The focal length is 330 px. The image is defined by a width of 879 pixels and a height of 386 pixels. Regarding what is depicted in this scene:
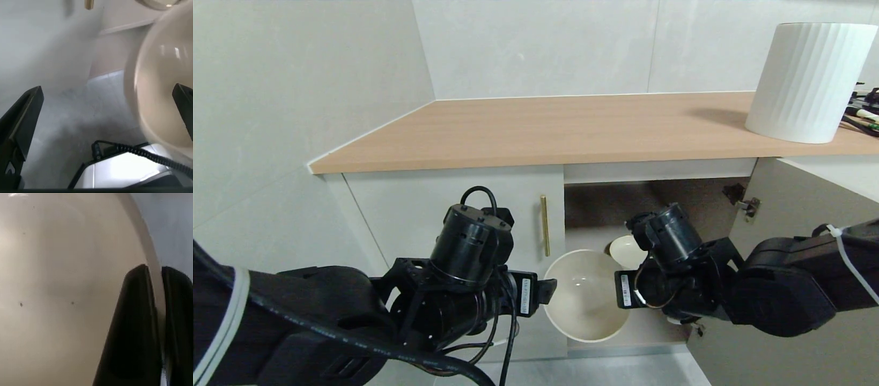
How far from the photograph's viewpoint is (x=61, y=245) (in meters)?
0.157

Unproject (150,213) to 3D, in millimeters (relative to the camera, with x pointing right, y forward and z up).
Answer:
(122, 738, 172)

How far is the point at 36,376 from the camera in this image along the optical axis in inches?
6.38

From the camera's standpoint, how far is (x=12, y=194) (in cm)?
15.8

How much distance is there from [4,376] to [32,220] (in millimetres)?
75

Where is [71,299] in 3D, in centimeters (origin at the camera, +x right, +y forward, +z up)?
(-1.2, 16.2, -0.5)

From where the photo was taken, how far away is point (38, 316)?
169 millimetres

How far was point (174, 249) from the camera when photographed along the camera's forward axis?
0.719m

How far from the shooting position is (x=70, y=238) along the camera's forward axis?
155 millimetres

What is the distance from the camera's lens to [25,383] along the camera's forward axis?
0.162 meters

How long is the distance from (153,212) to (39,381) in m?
0.635

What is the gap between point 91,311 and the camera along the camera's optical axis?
6.22 inches

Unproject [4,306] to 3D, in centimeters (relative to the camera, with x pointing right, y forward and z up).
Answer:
(-4.6, 17.3, -0.9)

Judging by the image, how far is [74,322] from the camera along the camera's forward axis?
0.533 ft
